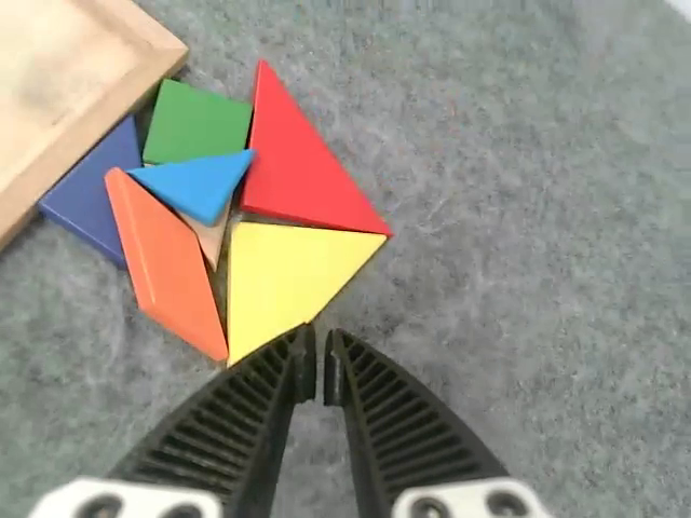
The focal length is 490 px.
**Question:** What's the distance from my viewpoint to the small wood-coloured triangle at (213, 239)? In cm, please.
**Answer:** 18.5cm

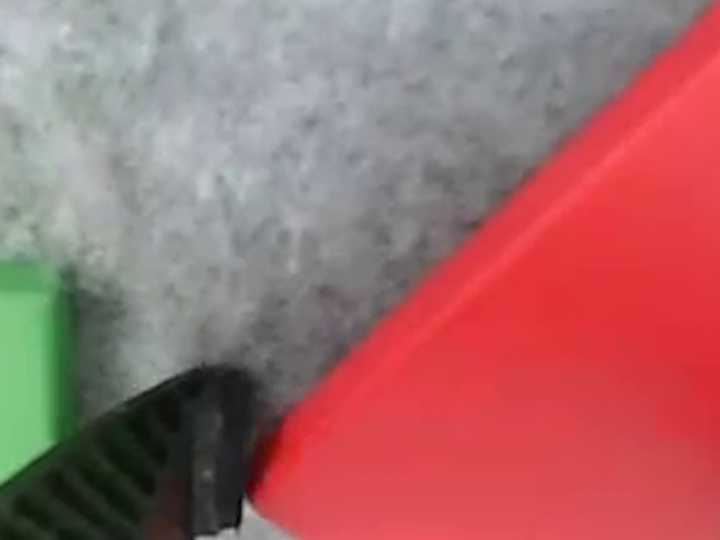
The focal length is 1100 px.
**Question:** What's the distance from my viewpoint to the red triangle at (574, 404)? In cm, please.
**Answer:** 11.0cm

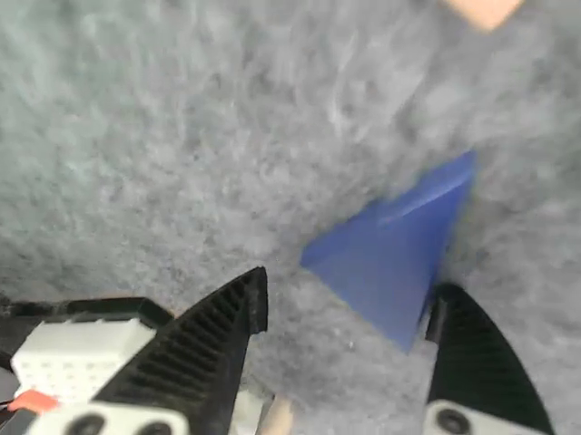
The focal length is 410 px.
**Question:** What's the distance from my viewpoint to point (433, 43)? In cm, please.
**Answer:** 7.6cm

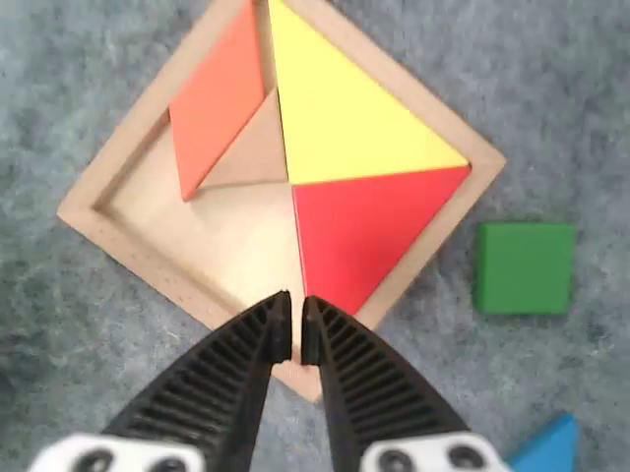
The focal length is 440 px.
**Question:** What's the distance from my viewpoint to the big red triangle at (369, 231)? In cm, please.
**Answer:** 16.9cm

